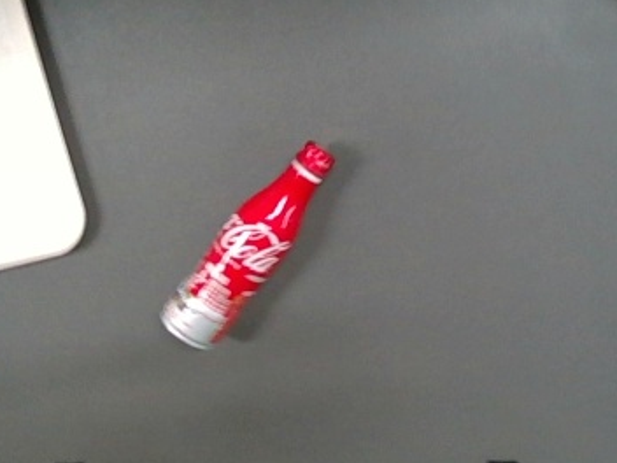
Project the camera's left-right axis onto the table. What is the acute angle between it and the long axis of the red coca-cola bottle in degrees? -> 53
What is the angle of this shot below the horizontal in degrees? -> 78
